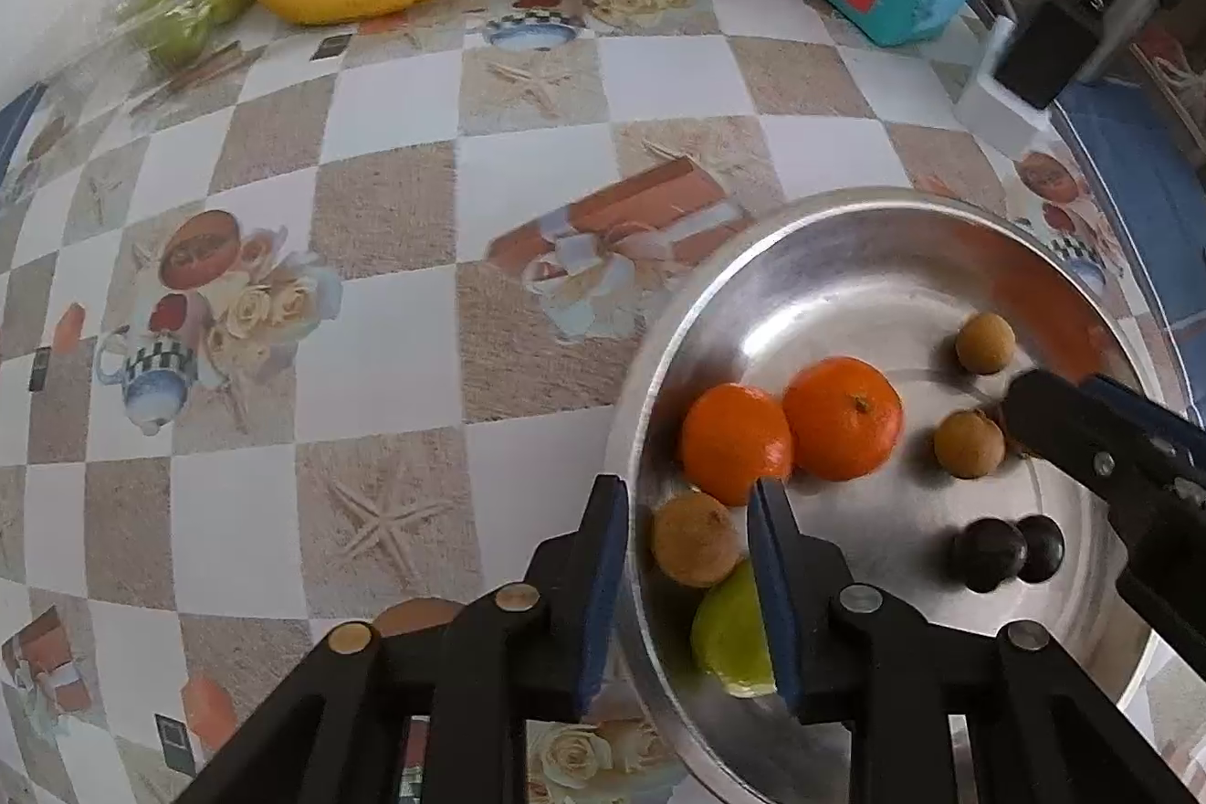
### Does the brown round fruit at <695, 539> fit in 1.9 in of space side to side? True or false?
true

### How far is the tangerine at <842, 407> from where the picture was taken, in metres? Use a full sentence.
The depth of the tangerine at <842, 407> is 0.160 m.

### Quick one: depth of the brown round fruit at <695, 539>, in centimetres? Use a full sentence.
The camera sees the brown round fruit at <695, 539> at a depth of 14.3 cm.

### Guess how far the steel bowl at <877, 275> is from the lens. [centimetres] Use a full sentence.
The camera sees the steel bowl at <877, 275> at a depth of 20.9 cm.

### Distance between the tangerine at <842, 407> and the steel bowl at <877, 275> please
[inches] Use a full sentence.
The vector from the tangerine at <842, 407> to the steel bowl at <877, 275> has a length of 2.9 in.

